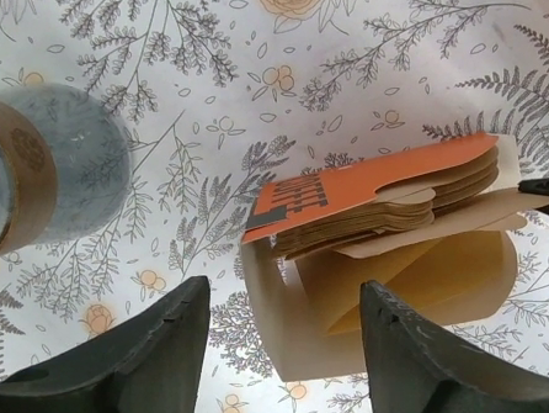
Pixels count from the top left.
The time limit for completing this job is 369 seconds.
Distance from the point at (188, 195) to the pack at pixel (385, 188) in m? No need to be exact. Format: JSON
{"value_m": 0.14}
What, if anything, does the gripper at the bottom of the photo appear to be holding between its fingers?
Nothing apparent
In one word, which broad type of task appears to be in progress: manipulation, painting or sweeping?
Manipulation
what depth is the pack at pixel (385, 188) at
(Unit: m) No need to be exact. Format: JSON
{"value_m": 0.18}
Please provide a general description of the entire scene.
An open cardboard package with an orange panel and a stack of brown paper-like sheets rests on a white surface patterned with flowers and ferns. A translucent, rounded object with a brown end is partly visible at the left. Two dark fingers extend into view from the bottom edge, and a small black tip is visible at the right edge.
From the camera's point of view, is the point at (329, 188) or the point at (142, 163) farther away? Format: JSON
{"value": "point at (142, 163)"}
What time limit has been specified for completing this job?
369 seconds
which is deeper the point at (490, 254) or the point at (188, 195)
Format: JSON
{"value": "point at (188, 195)"}
